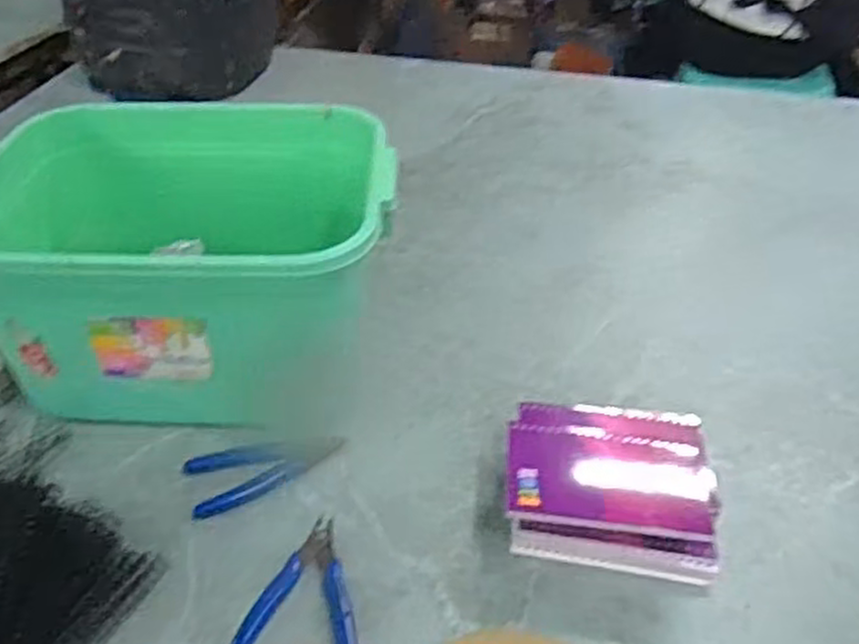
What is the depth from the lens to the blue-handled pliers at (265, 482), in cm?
57.9
